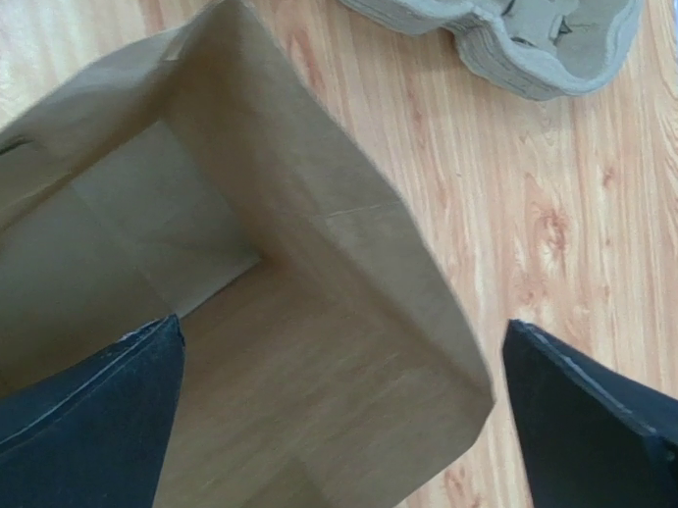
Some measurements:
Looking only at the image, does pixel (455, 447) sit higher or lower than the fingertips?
lower
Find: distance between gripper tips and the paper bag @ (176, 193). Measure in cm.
29.2
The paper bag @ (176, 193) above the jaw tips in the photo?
yes
